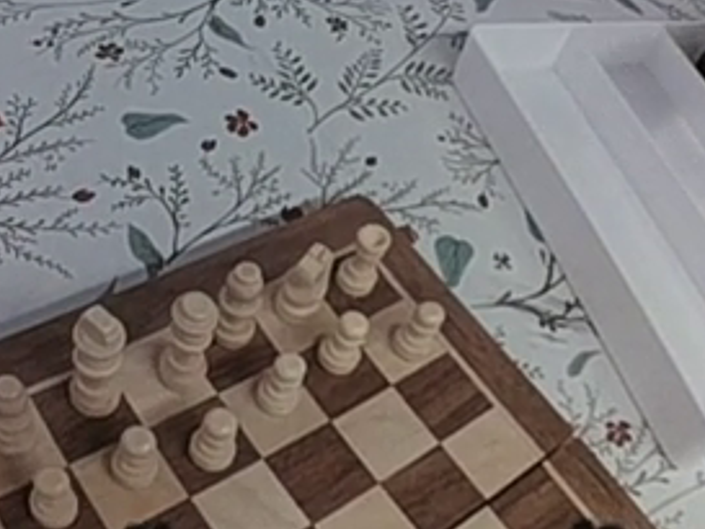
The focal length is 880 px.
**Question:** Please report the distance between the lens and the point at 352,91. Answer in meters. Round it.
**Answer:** 0.47 meters

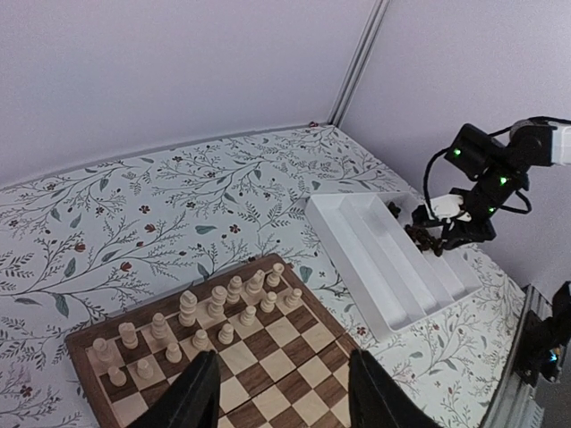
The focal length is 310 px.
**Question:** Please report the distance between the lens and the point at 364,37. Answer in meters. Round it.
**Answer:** 0.72 meters

